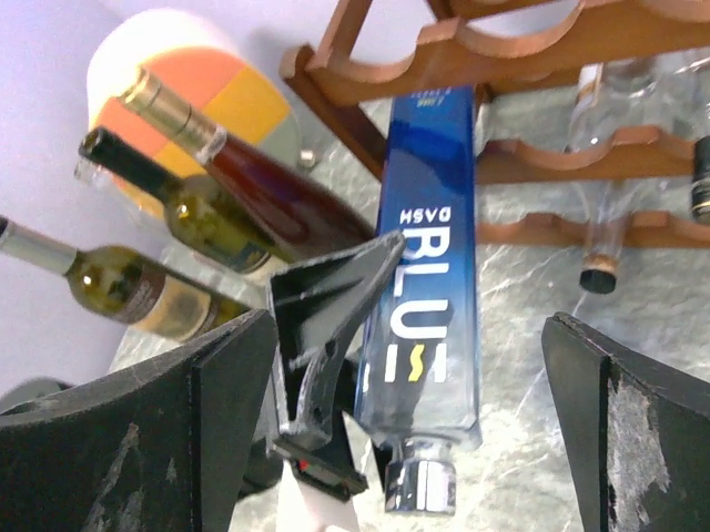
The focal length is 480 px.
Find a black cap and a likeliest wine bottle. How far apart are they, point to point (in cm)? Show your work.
Black cap: pixel (599, 282), depth: about 38.3 cm
Likeliest wine bottle: pixel (122, 285), depth: about 47.0 cm
Offset across the image: about 43.7 cm
Depth offset = 47.0 - 38.3 = 8.7 cm
Total distance = sqrt(offset across the image^2 + depth offset^2) = sqrt(43.7^2 + 8.7^2) = 44.6 cm
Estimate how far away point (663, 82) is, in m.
0.325
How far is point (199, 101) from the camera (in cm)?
56.3
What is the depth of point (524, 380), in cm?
43.1
